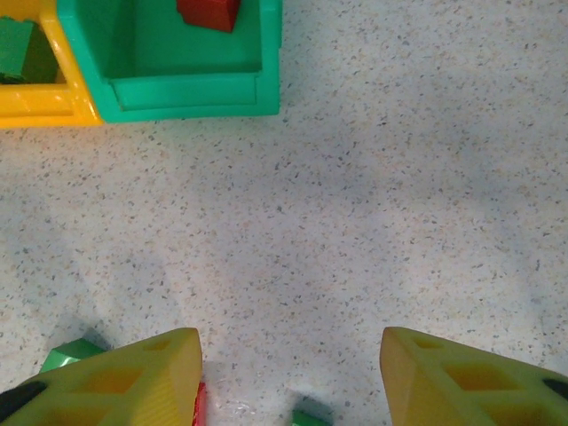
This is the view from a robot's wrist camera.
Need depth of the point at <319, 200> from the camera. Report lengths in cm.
I'd say 25.7 cm.
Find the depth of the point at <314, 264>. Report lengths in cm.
25.1 cm or so.
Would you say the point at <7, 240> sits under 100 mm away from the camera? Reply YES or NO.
NO
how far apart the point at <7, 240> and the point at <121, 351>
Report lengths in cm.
Estimated: 24.7 cm.
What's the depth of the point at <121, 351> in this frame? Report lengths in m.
Looks like 0.076 m.
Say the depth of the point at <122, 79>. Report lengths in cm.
Looks like 22.0 cm.
